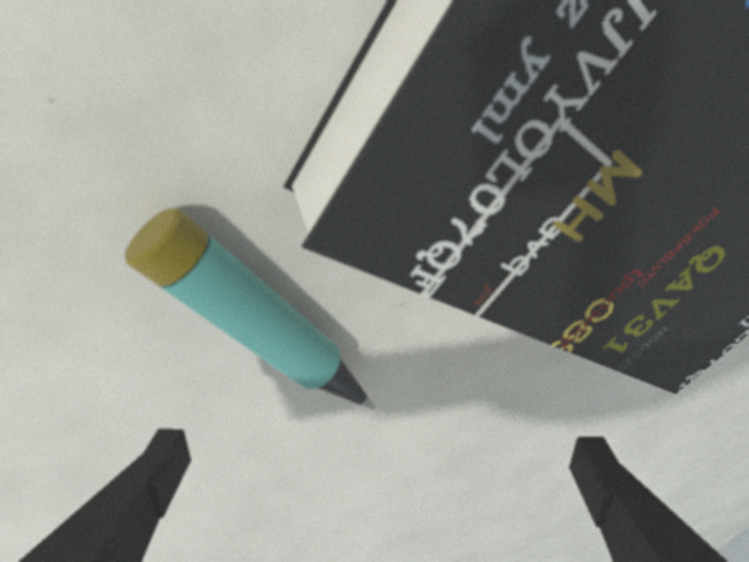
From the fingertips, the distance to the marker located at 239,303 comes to 2.1 inches.
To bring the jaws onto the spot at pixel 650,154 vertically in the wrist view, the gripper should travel 2.7 inches up.
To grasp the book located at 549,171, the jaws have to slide right.
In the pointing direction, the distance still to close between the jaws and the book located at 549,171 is 0.9 inches.
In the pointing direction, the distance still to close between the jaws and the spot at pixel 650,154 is 1.2 inches.
